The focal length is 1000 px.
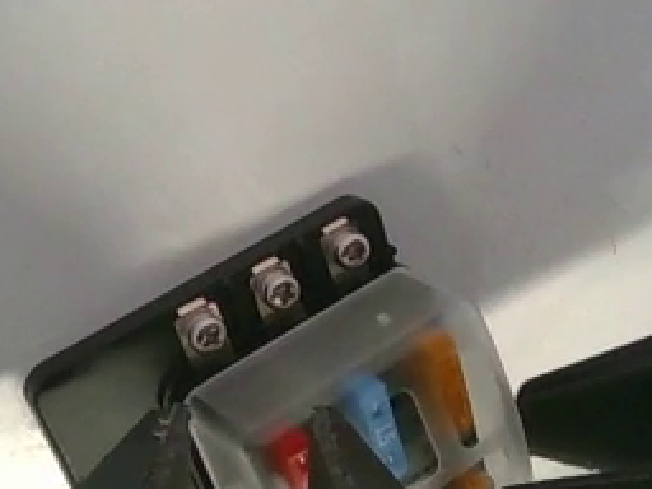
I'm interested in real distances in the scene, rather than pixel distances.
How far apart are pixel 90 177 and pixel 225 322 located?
0.034 metres

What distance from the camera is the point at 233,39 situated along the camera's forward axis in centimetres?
16.1

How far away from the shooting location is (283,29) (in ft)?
0.545

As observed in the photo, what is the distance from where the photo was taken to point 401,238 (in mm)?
189

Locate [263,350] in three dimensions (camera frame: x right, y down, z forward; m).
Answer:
(-0.010, 0.017, 0.163)

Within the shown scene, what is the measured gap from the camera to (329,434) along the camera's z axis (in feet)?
0.439

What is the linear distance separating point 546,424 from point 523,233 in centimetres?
4.3

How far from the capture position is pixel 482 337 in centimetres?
17.1

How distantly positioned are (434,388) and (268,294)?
3.2 centimetres

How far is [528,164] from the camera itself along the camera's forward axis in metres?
0.202

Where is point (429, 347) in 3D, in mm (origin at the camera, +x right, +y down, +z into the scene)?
(17, 17, 165)

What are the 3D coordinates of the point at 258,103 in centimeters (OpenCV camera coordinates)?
(-1.1, -2.3, 16.6)

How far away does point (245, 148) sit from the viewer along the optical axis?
16.7 centimetres

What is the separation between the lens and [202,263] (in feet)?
0.549

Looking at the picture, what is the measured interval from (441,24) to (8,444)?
105 millimetres

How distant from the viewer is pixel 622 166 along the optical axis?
217 millimetres

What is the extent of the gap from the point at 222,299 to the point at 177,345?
1.1 centimetres
